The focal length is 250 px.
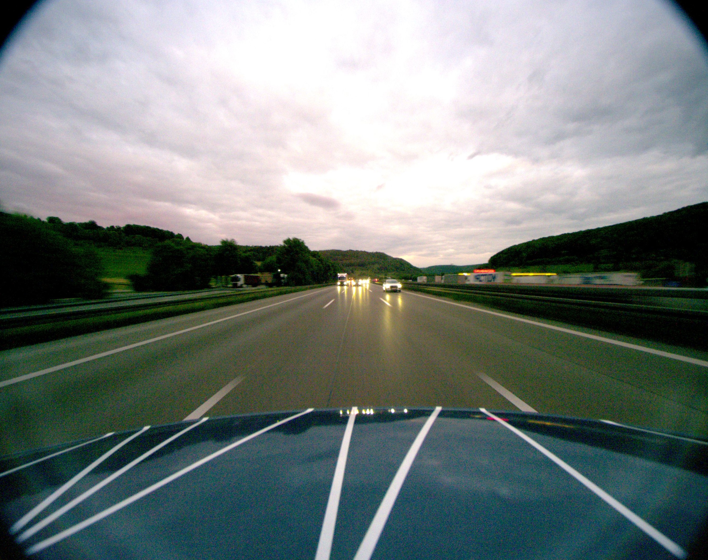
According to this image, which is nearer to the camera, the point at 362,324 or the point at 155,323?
the point at 362,324

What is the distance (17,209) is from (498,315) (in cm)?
5287

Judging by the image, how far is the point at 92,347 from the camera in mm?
6952

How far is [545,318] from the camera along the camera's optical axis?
32.2 ft

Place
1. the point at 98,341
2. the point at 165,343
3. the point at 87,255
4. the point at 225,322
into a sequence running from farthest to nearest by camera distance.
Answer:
the point at 87,255, the point at 225,322, the point at 98,341, the point at 165,343

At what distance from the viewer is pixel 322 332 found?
796 cm

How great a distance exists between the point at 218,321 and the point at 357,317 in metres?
6.27

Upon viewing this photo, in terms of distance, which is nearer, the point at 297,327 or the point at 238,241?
the point at 297,327

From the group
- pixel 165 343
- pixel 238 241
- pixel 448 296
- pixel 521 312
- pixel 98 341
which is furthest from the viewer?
pixel 238 241

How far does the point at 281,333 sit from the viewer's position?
802 cm

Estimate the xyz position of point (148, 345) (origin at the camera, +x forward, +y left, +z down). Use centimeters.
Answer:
(700, 583, 176)

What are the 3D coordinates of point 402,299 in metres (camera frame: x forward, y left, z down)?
(19.62, -3.69, 1.32)

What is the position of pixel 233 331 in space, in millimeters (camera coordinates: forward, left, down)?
(8752, 4300, 1700)

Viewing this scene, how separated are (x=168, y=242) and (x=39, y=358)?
2673 inches

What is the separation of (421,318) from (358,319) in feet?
8.52

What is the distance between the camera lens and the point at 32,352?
6613 mm

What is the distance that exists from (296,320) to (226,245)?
73.4 m

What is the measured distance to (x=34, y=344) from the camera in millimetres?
7199

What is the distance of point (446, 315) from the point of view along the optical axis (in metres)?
10.9

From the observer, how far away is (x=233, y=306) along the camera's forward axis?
57.5 feet

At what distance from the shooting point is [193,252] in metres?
60.8

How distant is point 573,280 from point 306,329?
220 feet
